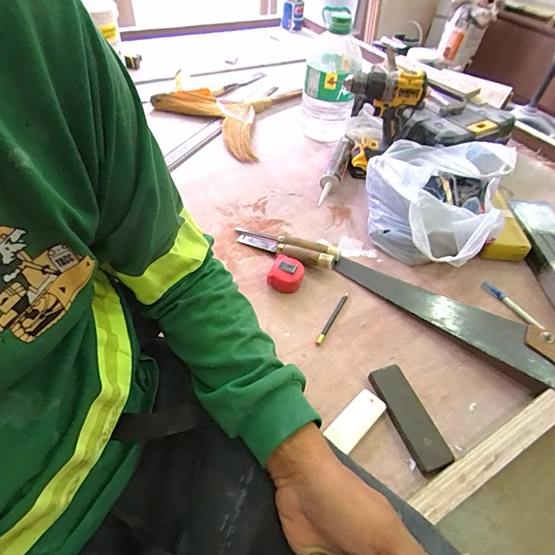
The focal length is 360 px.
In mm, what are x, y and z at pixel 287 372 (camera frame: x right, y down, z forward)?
(10, 93, 358)

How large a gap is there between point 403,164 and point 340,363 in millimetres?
446

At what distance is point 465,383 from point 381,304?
0.610 ft

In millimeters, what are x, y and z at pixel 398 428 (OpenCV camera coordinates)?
(176, 220, 535)

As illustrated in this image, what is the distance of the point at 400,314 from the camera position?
2.208 ft

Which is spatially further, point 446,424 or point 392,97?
point 392,97

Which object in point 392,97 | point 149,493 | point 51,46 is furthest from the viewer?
point 392,97

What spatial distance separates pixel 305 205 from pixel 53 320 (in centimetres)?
69.8

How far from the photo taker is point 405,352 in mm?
629

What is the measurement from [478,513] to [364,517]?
2.408ft

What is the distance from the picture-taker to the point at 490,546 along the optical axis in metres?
0.773

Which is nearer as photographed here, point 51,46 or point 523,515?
point 51,46

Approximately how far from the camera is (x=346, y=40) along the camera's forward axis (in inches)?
37.12

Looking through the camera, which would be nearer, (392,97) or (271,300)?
(271,300)

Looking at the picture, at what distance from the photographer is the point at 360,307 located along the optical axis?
683 mm

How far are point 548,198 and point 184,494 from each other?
1117 mm

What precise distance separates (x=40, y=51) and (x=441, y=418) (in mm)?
626

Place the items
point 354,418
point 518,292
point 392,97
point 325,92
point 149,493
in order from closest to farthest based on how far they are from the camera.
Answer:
1. point 149,493
2. point 354,418
3. point 518,292
4. point 392,97
5. point 325,92

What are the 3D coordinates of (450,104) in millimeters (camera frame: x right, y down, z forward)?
(489, -492, 1024)

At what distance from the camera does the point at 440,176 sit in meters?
0.798

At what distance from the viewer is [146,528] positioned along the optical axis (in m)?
0.322

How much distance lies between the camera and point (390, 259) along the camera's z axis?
77.4cm

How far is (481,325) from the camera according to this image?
63.5cm
